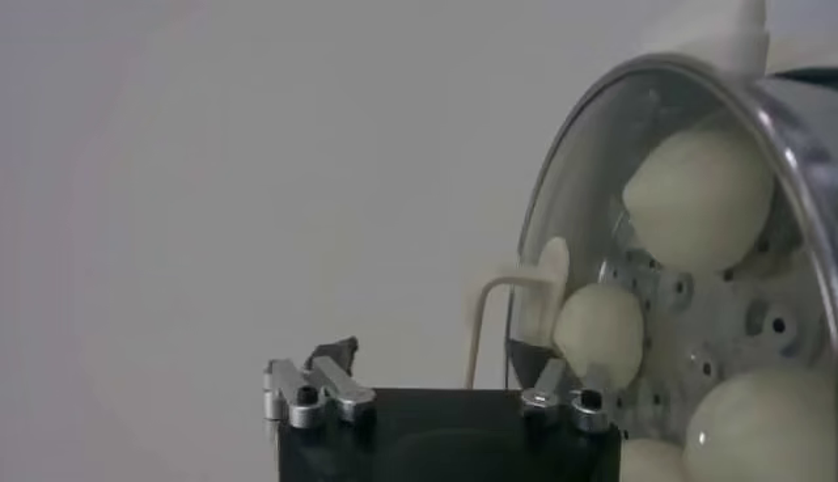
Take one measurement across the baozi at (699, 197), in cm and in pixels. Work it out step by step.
Real size ~ 6.7 cm
Edges: (646, 157), (756, 239)
Apparent size = sqrt((756 - 646)**2 + (239 - 157)**2) = 137 px
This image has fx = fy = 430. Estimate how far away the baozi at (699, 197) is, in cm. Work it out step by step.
Distance = focal length * real size / apparent size = 430 * 6.7 / 137 = 21.0 cm
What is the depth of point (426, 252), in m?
0.52
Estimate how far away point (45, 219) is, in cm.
48.8
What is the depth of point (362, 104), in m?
0.48
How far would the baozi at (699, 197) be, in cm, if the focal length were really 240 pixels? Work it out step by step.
Distance = focal length * real size / apparent size = 240 * 6.7 / 137 = 11.7 cm
